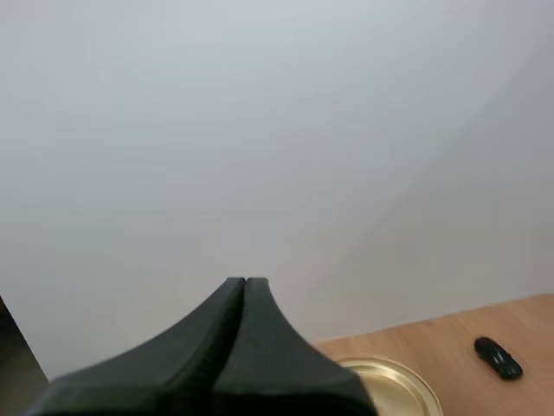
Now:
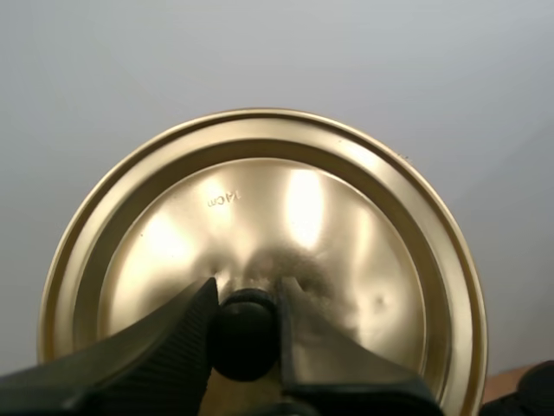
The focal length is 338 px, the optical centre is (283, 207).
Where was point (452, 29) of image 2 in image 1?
out of view
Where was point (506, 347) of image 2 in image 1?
out of view
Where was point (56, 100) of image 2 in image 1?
[136, 28]
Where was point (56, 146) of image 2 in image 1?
[139, 66]
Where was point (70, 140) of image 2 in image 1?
[149, 59]
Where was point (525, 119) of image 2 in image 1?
out of view
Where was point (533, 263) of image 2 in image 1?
out of view
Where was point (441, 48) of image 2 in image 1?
out of view
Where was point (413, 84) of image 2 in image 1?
out of view
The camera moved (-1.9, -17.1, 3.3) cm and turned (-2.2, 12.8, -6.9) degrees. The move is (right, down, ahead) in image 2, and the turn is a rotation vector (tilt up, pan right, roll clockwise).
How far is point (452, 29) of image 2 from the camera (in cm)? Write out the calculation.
Match in image 1: out of view, so can't triangulate
Depth ~ 41.9 cm
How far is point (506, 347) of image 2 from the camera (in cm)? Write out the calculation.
Match in image 1: out of view, so can't triangulate
Depth ~ 63.1 cm
